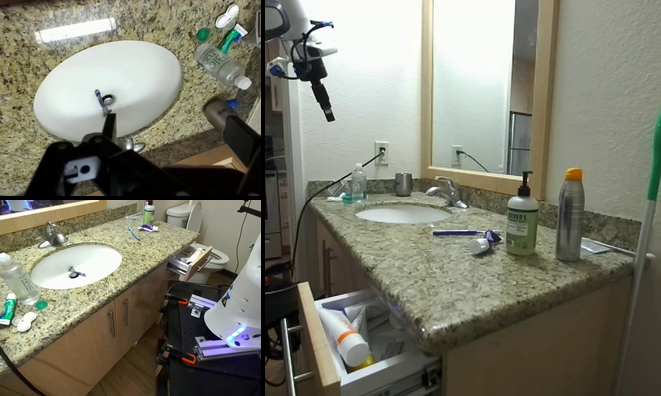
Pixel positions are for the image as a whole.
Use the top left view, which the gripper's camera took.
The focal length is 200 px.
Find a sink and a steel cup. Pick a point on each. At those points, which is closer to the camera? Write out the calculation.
Sink: at (124, 70), depth ~ 51.6 cm
Steel cup: at (220, 114), depth ~ 65.7 cm
Depths: 51.6 < 65.7
Answer: sink
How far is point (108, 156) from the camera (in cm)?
9.9
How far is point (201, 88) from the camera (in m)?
0.651
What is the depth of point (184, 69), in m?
0.574
